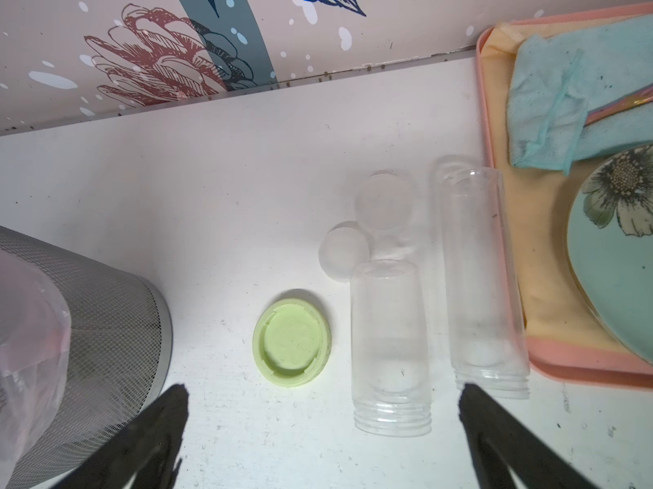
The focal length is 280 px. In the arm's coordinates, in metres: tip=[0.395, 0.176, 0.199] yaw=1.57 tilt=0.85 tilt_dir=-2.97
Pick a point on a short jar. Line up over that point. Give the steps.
Short jar: pixel (390, 339)
Going straight down, the gripper lands at: (359, 372)
Offset right in the image ≈ 0.032 m
Offset up in the image ≈ 0.028 m
Image right, in the arm's axes = (cos(yaw), sin(yaw)) = (cos(1.57), sin(1.57)) = (0.001, 1.000)
Image up, in the arm's axes = (-sin(yaw), cos(yaw)) = (-1.000, 0.001)
Move = offset right × image right + offset up × image up = 0.032 × (0.001, 1.000) + 0.028 × (-1.000, 0.001) = (-0.028, 0.032) m
Goal = tip + move = (0.395, 0.176) + (-0.028, 0.032) = (0.367, 0.208) m
Length of the move = √((-0.028)² + 0.032²) = 0.043 m
Lined up already (within 0.02 m)? 0.043 ≥ 0.02, so no
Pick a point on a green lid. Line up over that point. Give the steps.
Green lid: pixel (292, 339)
Going straight down, the gripper lands at: (359, 372)
Offset right in the image ≈ -0.067 m
Offset up in the image ≈ 0.029 m
Image right, in the arm's axes = (cos(yaw), sin(yaw)) = (cos(1.57), sin(1.57)) = (0.001, 1.000)
Image up, in the arm's axes = (-sin(yaw), cos(yaw)) = (-1.000, 0.001)
Move = offset right × image right + offset up × image up = -0.067 × (0.001, 1.000) + 0.029 × (-1.000, 0.001) = (-0.029, -0.067) m
Goal = tip + move = (0.395, 0.176) + (-0.029, -0.067) = (0.366, 0.109) m
Length of the move = √((-0.029)² + (-0.067)²) = 0.073 m
Lined up already (within 0.02 m)? 0.073 ≥ 0.02, so no
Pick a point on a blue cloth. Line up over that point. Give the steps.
Blue cloth: pixel (543, 96)
Going straight down, the gripper lands at: (359, 372)
Offset right in the image ≈ 0.211 m
Offset up in the image ≈ 0.258 m
Image right, in the arm's axes = (cos(yaw), sin(yaw)) = (cos(1.57), sin(1.57)) = (0.001, 1.000)
Image up, in the arm's axes = (-sin(yaw), cos(yaw)) = (-1.000, 0.001)
Move = offset right × image right + offset up × image up = 0.211 × (0.001, 1.000) + 0.258 × (-1.000, 0.001) = (-0.258, 0.211) m
Goal = tip + move = (0.395, 0.176) + (-0.258, 0.211) = (0.137, 0.387) m
Length of the move = √((-0.258)² + 0.211²) = 0.333 m
Lined up already (within 0.02 m)? 0.333 ≥ 0.02, so no
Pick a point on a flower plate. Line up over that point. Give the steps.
Flower plate: pixel (640, 263)
Going straight down, the gripper lands at: (359, 372)
Offset right in the image ≈ 0.246 m
Offset up in the image ≈ 0.084 m
Image right, in the arm's axes = (cos(yaw), sin(yaw)) = (cos(1.57), sin(1.57)) = (0.001, 1.000)
Image up, in the arm's axes = (-sin(yaw), cos(yaw)) = (-1.000, 0.001)
Move = offset right × image right + offset up × image up = 0.246 × (0.001, 1.000) + 0.084 × (-1.000, 0.001) = (-0.084, 0.246) m
Goal = tip + move = (0.395, 0.176) + (-0.084, 0.246) = (0.311, 0.422) m
Length of the move = √((-0.084)² + 0.246²) = 0.260 m
Lined up already (within 0.02 m)? 0.260 ≥ 0.02, so no
